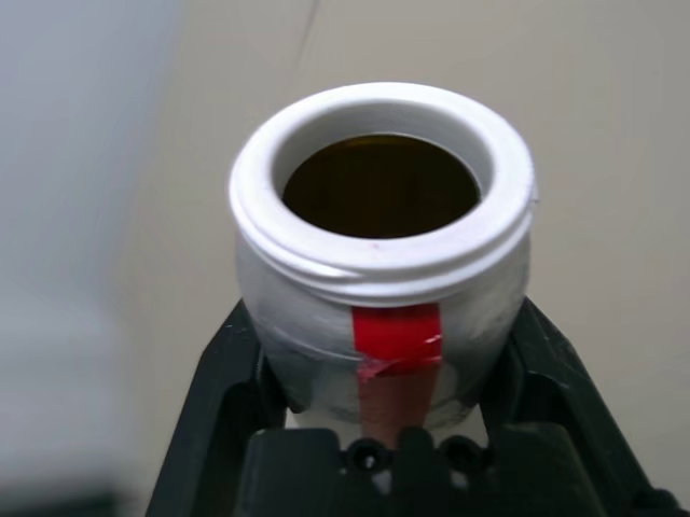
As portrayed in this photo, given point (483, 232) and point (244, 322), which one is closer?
point (483, 232)

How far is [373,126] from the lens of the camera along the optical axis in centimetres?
8.3

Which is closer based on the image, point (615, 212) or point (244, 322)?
point (244, 322)

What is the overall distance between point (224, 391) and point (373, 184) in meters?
0.05

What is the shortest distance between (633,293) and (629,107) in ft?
0.23

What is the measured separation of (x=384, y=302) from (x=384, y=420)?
34 millimetres

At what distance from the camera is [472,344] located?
0.236 feet

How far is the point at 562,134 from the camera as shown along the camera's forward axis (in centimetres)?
17.7

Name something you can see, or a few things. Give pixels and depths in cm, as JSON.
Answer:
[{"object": "bottle", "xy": [485, 269], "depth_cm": 6.1}]

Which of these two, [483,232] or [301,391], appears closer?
[483,232]

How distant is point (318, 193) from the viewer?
0.299ft

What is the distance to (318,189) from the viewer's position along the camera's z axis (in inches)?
3.57

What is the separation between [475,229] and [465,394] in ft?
0.13

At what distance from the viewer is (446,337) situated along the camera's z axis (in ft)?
0.22

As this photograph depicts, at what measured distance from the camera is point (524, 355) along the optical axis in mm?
82

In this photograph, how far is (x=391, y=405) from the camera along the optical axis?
3.09 inches

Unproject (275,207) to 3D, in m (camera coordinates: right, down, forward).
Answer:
(-0.011, -0.008, 0.065)

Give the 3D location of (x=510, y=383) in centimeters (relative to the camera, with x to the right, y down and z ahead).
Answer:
(3.2, 2.4, 8.4)
